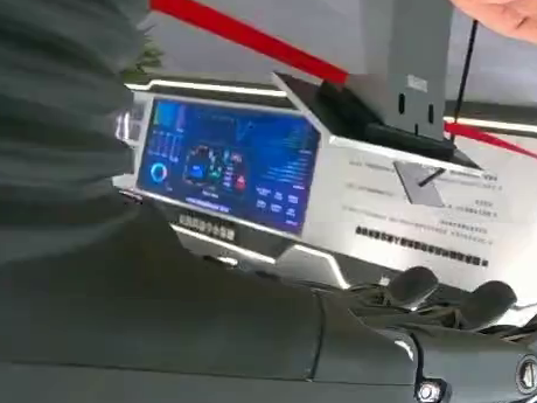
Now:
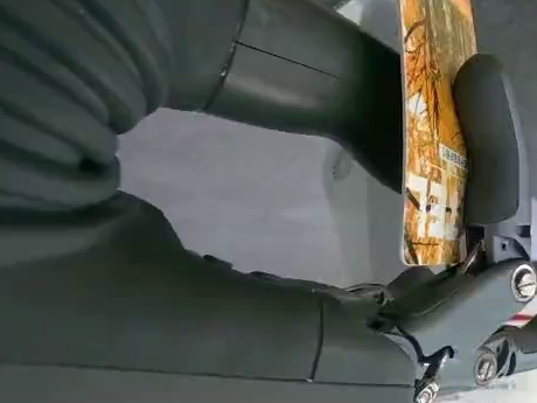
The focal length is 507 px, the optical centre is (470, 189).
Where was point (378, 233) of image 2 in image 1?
[403, 18]
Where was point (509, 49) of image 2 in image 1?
out of view
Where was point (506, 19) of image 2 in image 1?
out of view
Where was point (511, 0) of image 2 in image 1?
out of view
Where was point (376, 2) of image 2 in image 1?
out of view
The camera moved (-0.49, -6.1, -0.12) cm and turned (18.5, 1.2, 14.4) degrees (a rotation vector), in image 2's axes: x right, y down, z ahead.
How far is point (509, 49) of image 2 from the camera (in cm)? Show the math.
In image 1: out of view, so can't triangulate
Estimated depth ≈ 174.0 cm
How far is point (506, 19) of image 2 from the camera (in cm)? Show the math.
In image 1: out of view, so can't triangulate
Estimated depth ≈ 159.0 cm
